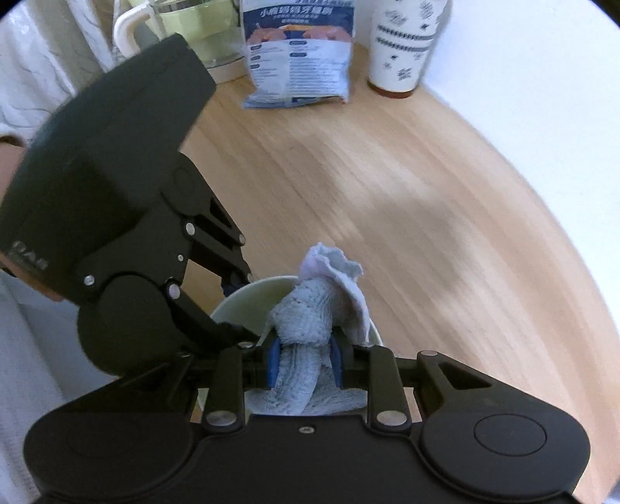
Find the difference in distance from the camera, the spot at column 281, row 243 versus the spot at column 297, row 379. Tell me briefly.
Approximately 4.8 inches.
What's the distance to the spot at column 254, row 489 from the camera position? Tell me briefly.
Depth: 1.4 inches.
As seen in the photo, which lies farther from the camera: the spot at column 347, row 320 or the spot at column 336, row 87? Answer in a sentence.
The spot at column 336, row 87 is farther.
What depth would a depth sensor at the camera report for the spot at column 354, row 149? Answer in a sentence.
It's roughly 10.4 inches from the lens.
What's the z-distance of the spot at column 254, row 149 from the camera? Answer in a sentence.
I'd estimate 10.7 inches.
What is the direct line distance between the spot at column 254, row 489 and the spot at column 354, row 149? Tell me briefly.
About 11.1 inches, straight-line.
